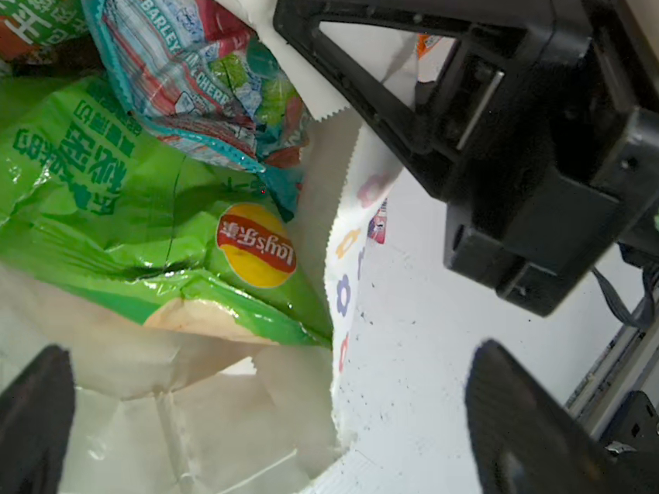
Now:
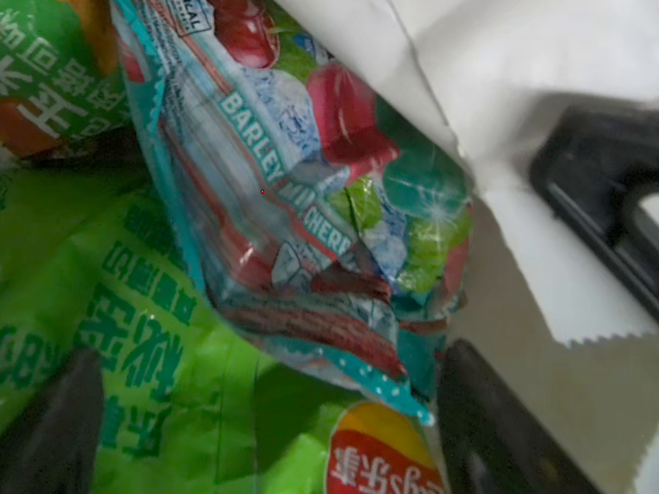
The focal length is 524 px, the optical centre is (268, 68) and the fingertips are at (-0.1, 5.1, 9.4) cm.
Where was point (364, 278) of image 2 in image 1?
[237, 118]
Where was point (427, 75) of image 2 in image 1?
out of view
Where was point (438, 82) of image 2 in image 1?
out of view
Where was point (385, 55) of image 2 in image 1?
out of view
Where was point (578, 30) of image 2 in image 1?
out of view
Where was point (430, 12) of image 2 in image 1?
out of view
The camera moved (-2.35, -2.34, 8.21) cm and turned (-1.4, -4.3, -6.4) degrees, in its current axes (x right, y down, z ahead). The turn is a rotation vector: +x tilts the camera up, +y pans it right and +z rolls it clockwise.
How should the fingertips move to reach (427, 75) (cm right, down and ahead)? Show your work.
In image 1: out of view, so can't triangulate
Depth by eye ≈ 8.8 cm
Right of the camera = (x − centre x) × depth / focal length = (427 − 268) × 8.8 / 524 = 2.7 cm
Down from the camera = (y − centre y) × depth / focal length = (75 − 68) × 8.8 / 524 = 0.1 cm
From the fingertips = (right, down, depth) − fingertips = (2.7, 0.1, 8.8) − (-0.1, 5.1, 9.4) = (2.8, -5.0, -0.6) cm
Between the fingers? no
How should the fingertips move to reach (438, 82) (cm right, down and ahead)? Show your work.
In image 1: out of view, so can't triangulate
Depth by eye ≈ 8.8 cm
Right of the camera = (x − centre x) × depth / focal length = (438 − 268) × 8.8 / 524 = 2.9 cm
Down from the camera = (y − centre y) × depth / focal length = (82 − 68) × 8.8 / 524 = 0.2 cm
From the fingertips = (right, down, depth) − fingertips = (2.9, 0.2, 8.8) − (-0.1, 5.1, 9.4) = (3.0, -4.9, -0.6) cm
Between the fingers? no
